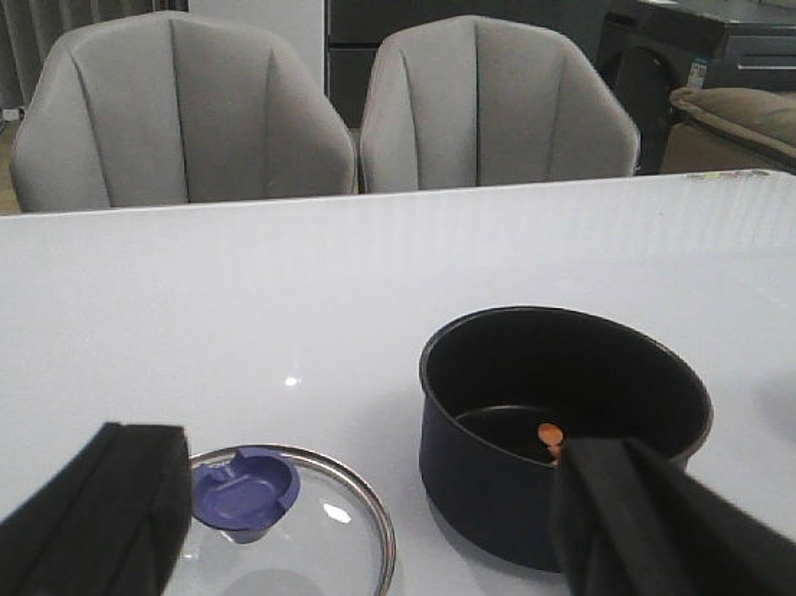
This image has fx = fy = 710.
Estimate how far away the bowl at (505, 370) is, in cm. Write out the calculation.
True size: about 17.9 cm
Edge pixels: (433, 503), (639, 333)
Apparent size = sqrt((639 - 433)^2 + (503 - 333)^2) = 267 px
Depth = focal length * true size / apparent size = 710 * 17.9 / 267 = 47.6 cm
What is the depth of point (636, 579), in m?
0.082
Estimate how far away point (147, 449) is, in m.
0.099
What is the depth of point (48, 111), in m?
0.966
